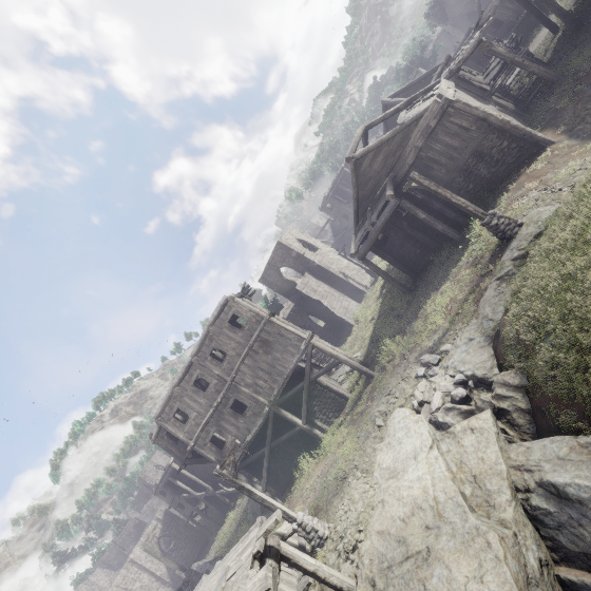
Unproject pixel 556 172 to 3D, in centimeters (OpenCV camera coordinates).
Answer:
(1145, -536, 1549)

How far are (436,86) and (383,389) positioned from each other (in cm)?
1836

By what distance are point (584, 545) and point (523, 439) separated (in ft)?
10.9

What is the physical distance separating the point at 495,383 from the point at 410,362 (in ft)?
19.2

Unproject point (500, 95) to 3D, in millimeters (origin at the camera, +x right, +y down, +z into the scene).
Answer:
(13716, -13337, 23776)

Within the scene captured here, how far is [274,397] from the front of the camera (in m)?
19.6

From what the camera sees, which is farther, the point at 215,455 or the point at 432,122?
the point at 215,455

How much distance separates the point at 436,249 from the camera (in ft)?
72.3

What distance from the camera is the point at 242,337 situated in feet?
67.8

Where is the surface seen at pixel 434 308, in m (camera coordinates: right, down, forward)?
(7.03, 0.71, 17.40)

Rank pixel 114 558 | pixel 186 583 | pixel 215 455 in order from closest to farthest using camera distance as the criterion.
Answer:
pixel 215 455, pixel 186 583, pixel 114 558

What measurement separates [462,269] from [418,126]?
8.33 meters

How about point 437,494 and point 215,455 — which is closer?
point 437,494

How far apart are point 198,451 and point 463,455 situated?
15.6m

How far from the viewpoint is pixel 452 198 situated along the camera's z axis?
1444cm

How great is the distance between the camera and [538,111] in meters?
19.8

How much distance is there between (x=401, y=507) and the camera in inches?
374

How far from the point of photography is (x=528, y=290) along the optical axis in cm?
1002

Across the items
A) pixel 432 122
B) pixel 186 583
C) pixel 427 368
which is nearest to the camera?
pixel 427 368

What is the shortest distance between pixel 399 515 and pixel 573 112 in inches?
797

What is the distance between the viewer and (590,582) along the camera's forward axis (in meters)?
5.97

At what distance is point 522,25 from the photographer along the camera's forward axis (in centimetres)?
3519

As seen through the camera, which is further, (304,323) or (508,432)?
(304,323)
